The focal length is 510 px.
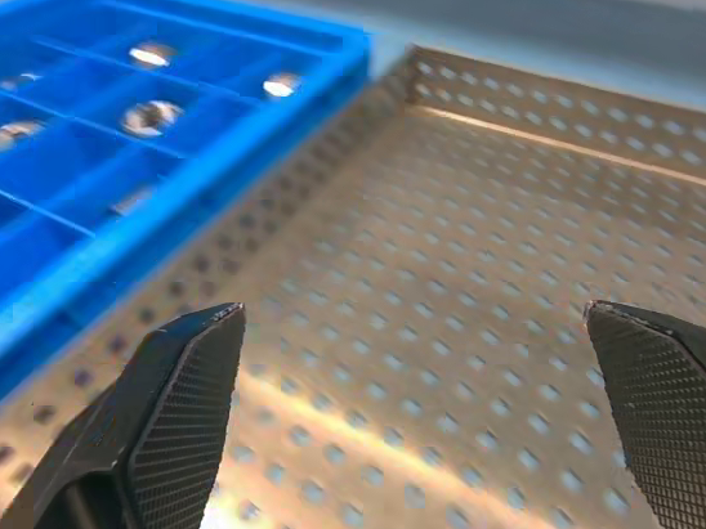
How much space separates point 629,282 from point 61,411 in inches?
9.96

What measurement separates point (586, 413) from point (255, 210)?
0.561ft

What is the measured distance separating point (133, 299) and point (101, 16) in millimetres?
316

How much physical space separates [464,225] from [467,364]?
9.0cm

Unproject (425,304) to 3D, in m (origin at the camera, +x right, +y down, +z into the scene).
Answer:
(0.035, 0.019, 0.244)

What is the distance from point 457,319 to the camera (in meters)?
0.238

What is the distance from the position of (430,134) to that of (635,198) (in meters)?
0.132

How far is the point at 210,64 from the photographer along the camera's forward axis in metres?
0.358

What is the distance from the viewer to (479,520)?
17.7 centimetres

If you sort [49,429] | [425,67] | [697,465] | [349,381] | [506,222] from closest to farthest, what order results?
[697,465] < [49,429] < [349,381] < [506,222] < [425,67]

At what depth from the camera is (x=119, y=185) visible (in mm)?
259

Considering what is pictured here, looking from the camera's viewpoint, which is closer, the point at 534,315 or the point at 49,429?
the point at 49,429

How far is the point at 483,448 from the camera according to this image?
0.638 feet

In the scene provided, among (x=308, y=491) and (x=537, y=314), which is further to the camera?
(x=537, y=314)

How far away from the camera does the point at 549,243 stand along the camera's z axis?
10.67 inches

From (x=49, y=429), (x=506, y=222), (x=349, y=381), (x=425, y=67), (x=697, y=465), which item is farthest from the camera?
(x=425, y=67)

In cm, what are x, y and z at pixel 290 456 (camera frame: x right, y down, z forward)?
(-2.4, 7.3, 19.3)

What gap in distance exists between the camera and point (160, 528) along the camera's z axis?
6.5cm

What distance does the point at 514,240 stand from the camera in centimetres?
27.3

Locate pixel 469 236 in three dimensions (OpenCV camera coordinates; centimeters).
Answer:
(6.3, -1.5, 27.6)

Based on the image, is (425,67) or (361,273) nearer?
(361,273)

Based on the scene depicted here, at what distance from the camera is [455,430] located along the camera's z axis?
0.199 metres

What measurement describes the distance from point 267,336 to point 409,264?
8.1 cm
